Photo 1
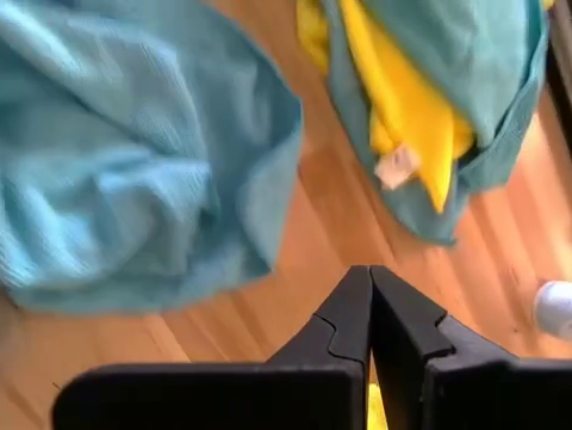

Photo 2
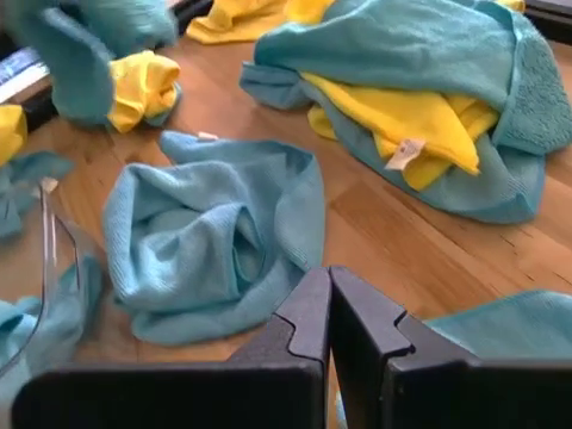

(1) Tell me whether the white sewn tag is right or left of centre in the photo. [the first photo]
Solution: right
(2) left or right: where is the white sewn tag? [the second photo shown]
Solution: right
